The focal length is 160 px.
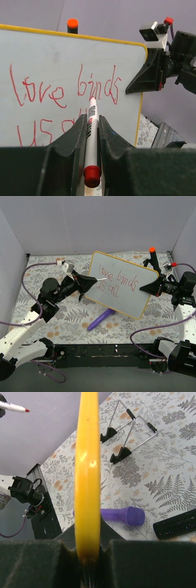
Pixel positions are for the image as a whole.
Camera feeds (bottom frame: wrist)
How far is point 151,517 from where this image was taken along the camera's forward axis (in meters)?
0.392

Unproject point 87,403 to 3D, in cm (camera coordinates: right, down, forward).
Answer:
(-0.5, -4.0, 7.4)

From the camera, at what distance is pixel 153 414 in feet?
1.874

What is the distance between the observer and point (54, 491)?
687mm

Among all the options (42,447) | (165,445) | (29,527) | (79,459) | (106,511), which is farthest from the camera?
(42,447)

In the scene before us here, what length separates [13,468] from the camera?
0.879 m

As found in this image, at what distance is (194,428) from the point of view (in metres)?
0.450

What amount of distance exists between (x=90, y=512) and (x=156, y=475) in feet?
1.374

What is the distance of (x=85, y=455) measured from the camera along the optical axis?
2.37 inches

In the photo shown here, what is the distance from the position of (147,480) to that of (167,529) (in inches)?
6.44

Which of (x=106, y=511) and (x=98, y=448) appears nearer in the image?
(x=98, y=448)

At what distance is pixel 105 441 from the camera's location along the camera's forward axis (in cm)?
65.4

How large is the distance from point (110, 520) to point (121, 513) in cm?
4.9

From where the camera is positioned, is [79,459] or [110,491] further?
[110,491]

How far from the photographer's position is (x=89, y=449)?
61 mm

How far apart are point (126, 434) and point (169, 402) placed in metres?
0.173

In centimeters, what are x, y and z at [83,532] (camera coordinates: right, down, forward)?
(-0.5, 1.6, 6.0)

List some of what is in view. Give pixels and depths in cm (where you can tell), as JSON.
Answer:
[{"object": "black glittery stick", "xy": [190, 522], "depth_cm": 30.9}, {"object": "wire easel stand", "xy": [121, 454]}]
